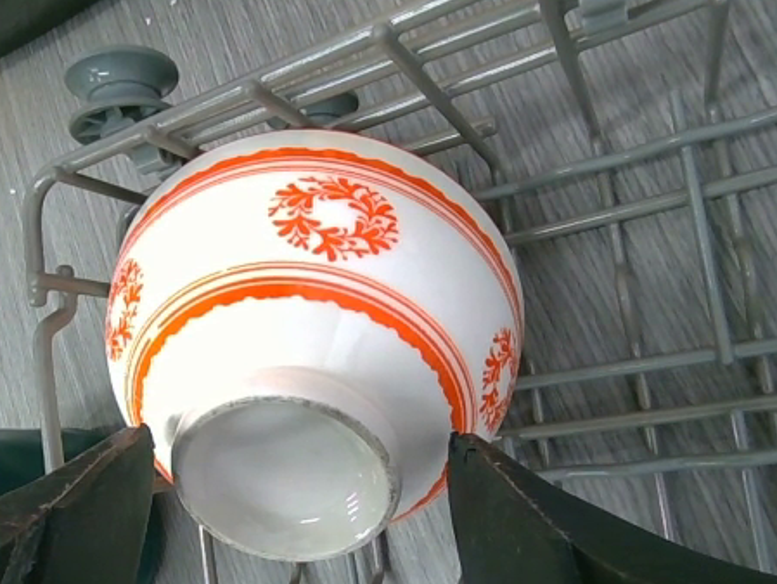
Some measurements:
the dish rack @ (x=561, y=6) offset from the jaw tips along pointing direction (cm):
5
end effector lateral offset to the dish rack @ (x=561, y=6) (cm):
right by 5
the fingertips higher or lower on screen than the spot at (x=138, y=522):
higher
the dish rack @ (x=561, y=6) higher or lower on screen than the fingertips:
higher
